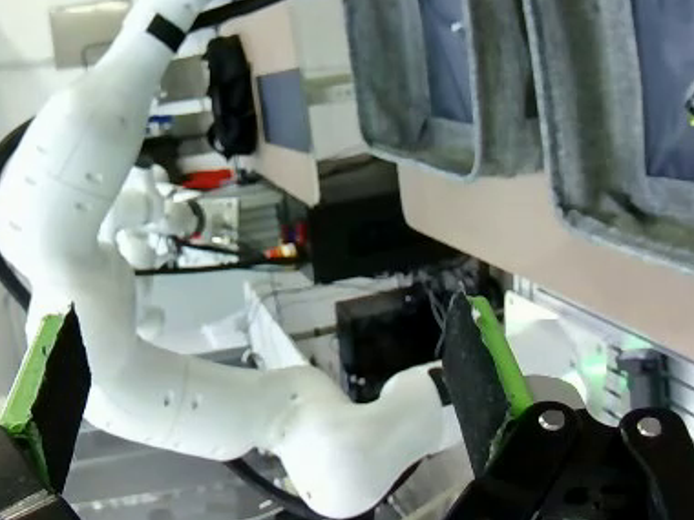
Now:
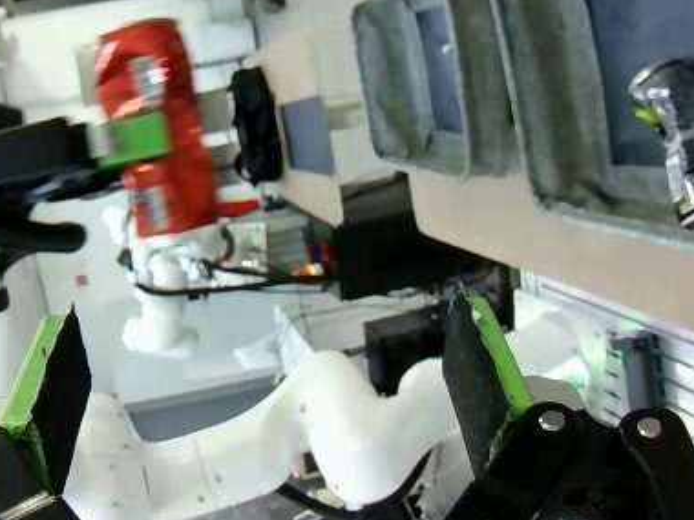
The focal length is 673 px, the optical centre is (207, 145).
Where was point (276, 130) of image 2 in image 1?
[252, 102]
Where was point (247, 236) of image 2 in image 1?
[218, 212]
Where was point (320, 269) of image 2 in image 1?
[293, 249]
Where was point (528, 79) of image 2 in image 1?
[557, 70]
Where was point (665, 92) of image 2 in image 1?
out of view
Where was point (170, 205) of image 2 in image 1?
moved
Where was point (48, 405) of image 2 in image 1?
on the gripper
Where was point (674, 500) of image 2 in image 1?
on the gripper
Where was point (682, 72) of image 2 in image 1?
out of view
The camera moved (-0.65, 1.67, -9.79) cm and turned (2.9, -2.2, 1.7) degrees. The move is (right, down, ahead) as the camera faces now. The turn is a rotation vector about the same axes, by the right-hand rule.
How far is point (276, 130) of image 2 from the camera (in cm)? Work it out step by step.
Same point in image 1: (252, 102)
Lens distortion: small
Without the rotation = (252, 102) rotated by (-2.9, 2.2, -1.7) degrees = (277, 134)
Shift in y = 134 − 130 = 4 px, too small to triangulate
Depth ≈ 239.8 cm
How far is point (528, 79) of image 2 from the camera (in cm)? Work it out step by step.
Same point in image 1: (557, 70)
Lens distortion: too large to triangulate
Depth ≈ 52.5 cm
